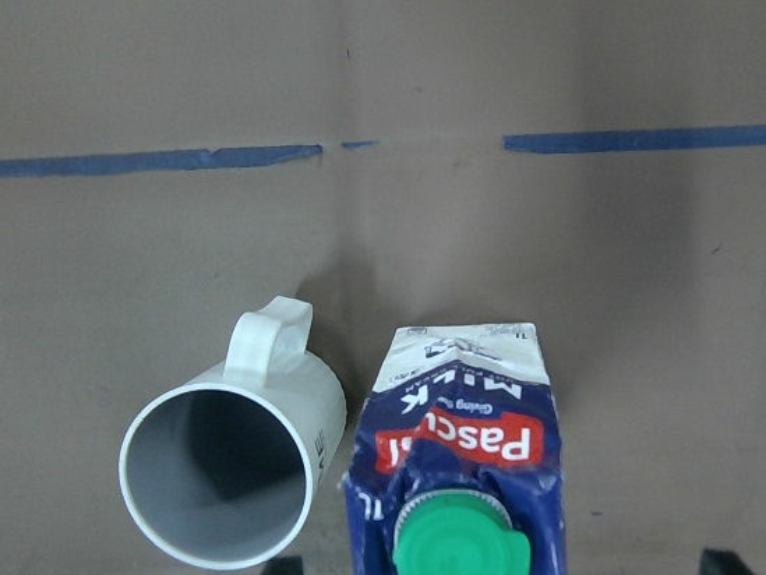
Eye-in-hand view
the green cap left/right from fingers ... Left by 0.009 m.
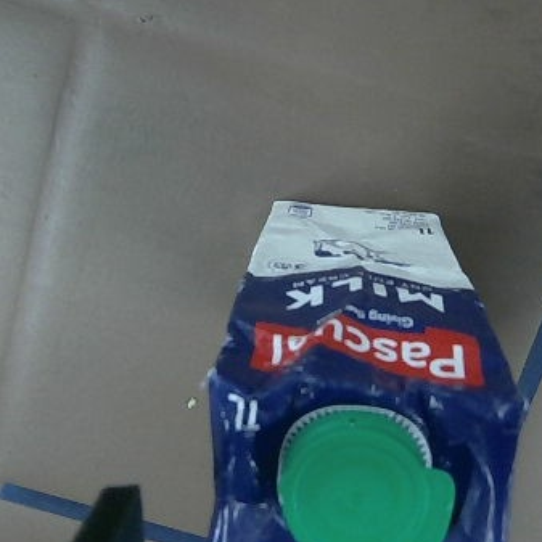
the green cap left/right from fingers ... Left by 0.001 m.
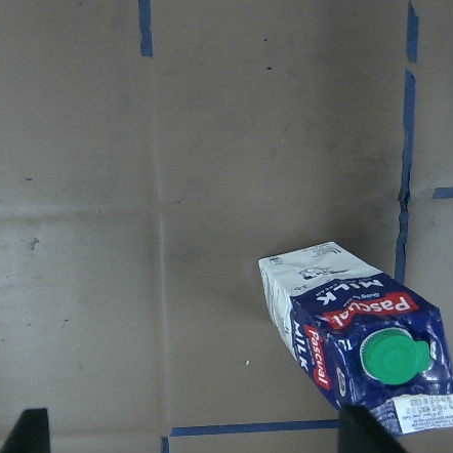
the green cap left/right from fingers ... Right by 0.126 m.
